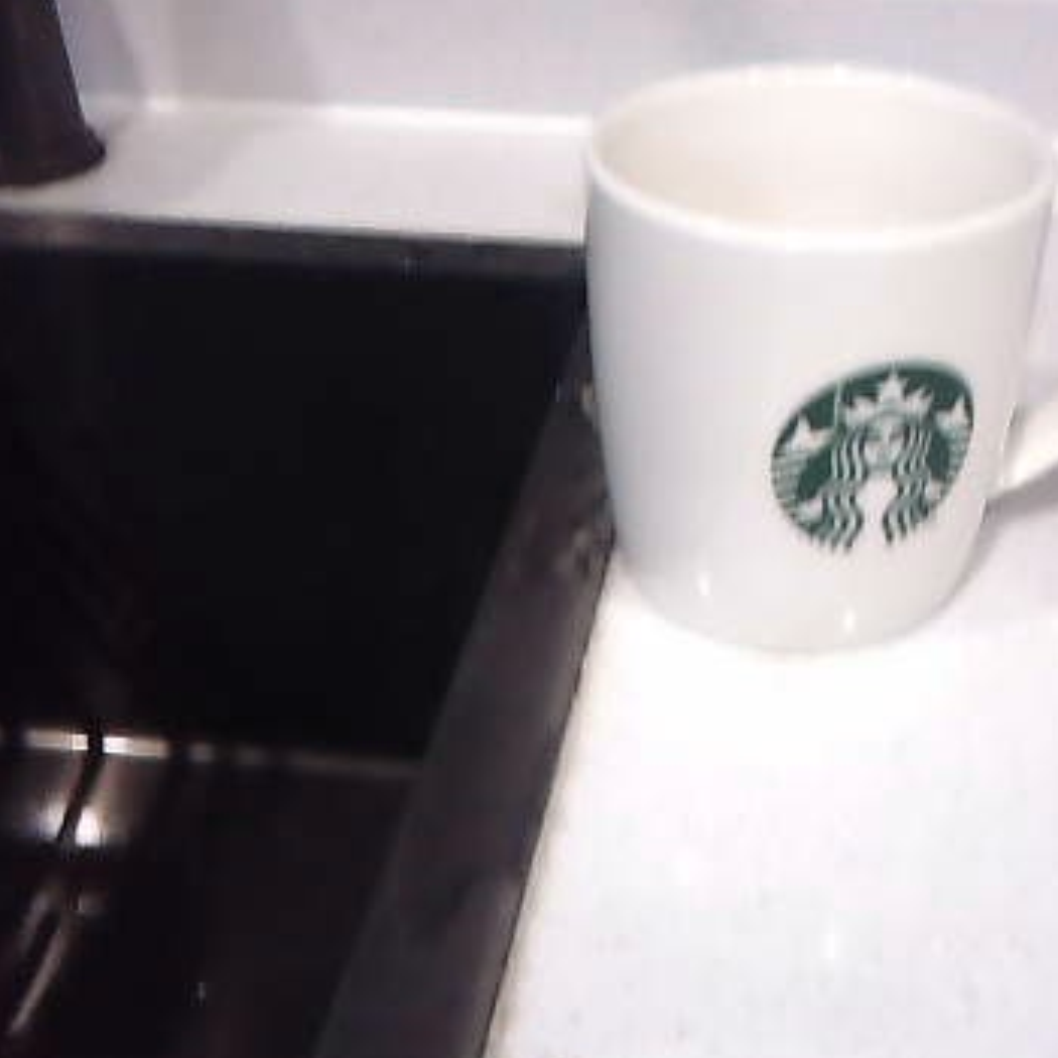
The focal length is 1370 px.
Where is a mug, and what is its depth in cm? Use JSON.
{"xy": [772, 270], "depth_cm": 22.4}
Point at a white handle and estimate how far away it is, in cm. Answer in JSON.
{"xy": [1047, 430], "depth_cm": 30.3}
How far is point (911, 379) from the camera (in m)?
0.240
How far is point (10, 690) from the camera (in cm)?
52.1
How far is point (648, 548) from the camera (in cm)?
28.2
